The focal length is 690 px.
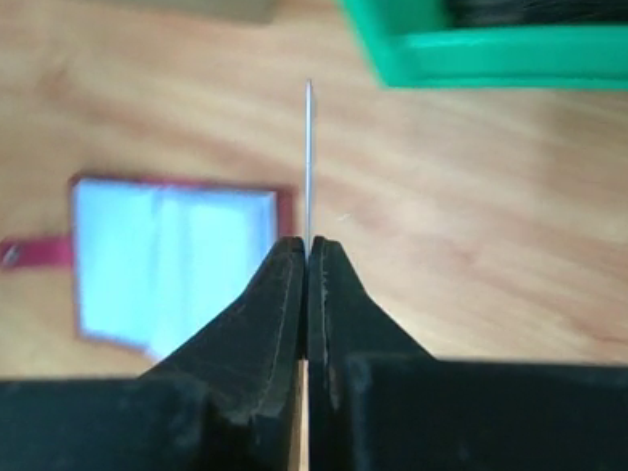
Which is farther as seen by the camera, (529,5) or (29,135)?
(29,135)

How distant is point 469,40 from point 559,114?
0.189ft

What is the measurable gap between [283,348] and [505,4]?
0.767 feet

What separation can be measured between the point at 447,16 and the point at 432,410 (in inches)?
11.03

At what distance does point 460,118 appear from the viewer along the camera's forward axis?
302mm

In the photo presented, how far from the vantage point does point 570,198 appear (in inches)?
11.21

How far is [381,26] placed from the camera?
0.254 metres

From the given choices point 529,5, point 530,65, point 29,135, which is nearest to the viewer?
point 530,65

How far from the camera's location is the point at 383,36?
0.258 m

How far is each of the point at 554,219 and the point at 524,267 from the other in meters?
0.025

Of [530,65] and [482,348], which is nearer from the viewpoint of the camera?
[530,65]

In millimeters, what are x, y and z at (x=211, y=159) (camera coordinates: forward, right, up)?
(374, -56, 42)

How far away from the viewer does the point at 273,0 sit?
0.339 meters

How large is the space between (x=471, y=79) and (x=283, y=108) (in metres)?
0.113

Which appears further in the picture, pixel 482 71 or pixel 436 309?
pixel 436 309

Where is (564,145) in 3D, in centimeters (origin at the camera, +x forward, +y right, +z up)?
(28.2, 10.3, 3.7)

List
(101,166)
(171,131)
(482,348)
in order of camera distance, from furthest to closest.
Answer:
(101,166), (171,131), (482,348)

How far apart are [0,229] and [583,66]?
395 millimetres

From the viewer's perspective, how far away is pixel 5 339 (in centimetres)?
49.0

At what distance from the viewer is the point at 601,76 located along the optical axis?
0.242m

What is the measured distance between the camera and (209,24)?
0.361 m

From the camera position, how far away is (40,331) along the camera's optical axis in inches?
18.44

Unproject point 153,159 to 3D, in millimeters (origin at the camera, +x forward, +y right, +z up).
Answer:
(395, -93, 44)
